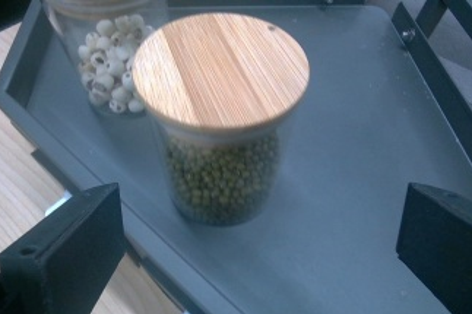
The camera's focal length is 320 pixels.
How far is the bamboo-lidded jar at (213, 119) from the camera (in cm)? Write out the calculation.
True span ≈ 5.6 cm
Edges: (158, 137), (304, 90)
Apparent span = √((304 - 158)² + (137 - 90)²) = 153 px
Distance from the camera = focal length × true span / apparent span = 320 × 5.6 / 153 = 11.7 cm
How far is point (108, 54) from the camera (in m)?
0.167
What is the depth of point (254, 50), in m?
0.122
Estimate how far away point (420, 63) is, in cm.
23.9
